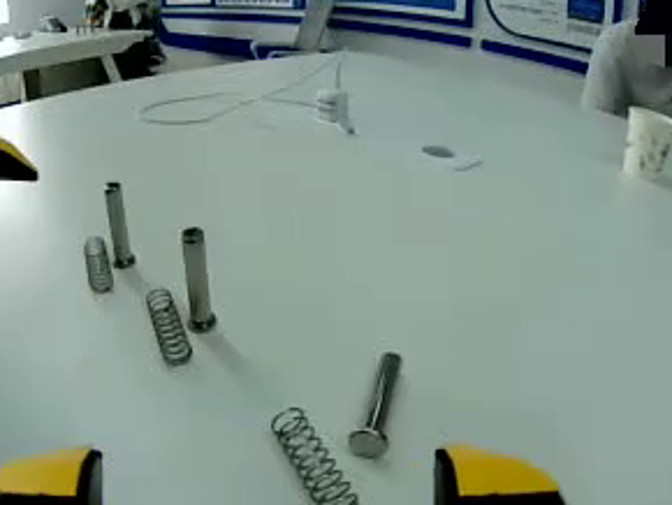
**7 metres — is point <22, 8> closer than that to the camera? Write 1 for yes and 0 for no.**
1

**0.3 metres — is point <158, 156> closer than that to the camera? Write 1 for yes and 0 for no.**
0

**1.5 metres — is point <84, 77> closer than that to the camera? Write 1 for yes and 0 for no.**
0

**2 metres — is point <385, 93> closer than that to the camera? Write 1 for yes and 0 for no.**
1

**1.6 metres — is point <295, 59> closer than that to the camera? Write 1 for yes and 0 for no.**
1

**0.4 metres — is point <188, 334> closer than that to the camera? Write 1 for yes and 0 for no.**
1

